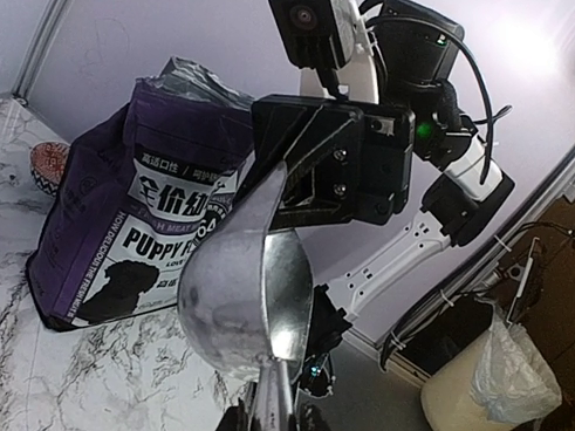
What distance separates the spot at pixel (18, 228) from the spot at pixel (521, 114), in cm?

86.6 cm or so.

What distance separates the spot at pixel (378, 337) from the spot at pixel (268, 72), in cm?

61.2 cm or so.

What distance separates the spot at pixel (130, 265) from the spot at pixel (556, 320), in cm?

336.7 cm or so.

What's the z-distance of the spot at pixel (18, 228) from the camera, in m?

Close to 0.470 m.

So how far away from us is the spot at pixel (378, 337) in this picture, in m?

The camera is 0.854 m from the spot at pixel (378, 337).

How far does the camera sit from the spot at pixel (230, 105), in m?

About 0.390 m from the camera.

